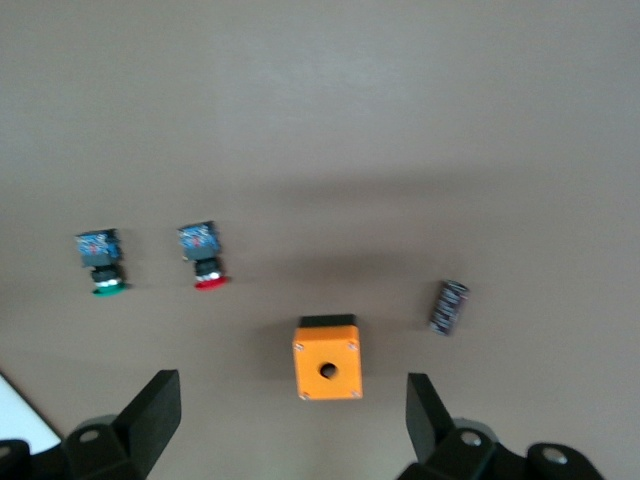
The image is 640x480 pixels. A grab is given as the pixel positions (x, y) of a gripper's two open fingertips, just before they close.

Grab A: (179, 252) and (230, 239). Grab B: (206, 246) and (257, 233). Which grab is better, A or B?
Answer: A

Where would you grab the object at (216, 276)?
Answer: [[186, 263], [230, 244]]

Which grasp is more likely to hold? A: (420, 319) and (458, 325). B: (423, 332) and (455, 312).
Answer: A

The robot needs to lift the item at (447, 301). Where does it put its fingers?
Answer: [[428, 301], [463, 310]]

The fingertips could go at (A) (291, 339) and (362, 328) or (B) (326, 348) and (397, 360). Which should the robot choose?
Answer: A

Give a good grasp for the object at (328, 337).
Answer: [[292, 357], [365, 353]]

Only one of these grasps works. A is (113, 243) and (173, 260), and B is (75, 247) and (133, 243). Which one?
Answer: B

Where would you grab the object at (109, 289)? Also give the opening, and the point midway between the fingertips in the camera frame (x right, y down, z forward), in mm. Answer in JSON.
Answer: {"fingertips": [[78, 262], [138, 257]], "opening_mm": 79, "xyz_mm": [-266, 23, 477]}

